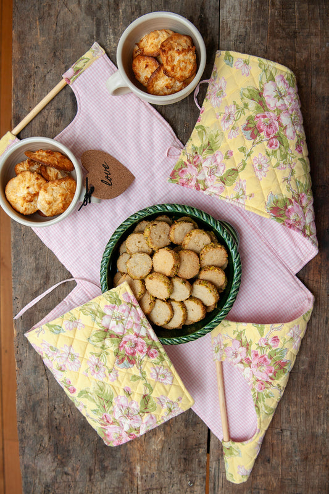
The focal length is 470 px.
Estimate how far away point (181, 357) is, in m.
0.76
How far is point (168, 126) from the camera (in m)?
0.74
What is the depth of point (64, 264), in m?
0.76
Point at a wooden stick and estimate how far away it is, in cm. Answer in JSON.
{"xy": [222, 401], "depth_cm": 74.8}
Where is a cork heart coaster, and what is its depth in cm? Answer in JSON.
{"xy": [106, 174], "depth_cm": 72.9}
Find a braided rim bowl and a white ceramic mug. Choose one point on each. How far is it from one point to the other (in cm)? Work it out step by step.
Braided rim bowl: at (203, 222), depth: about 70.9 cm
White ceramic mug: at (128, 45), depth: about 66.7 cm
Difference in the image plane: about 27.4 cm
Depth difference = 70.9 - 66.7 = 4.2 cm
Total distance = sqrt(difference in the image plane^2 + depth difference^2) = sqrt(27.4^2 + 4.2^2) = 27.7 cm
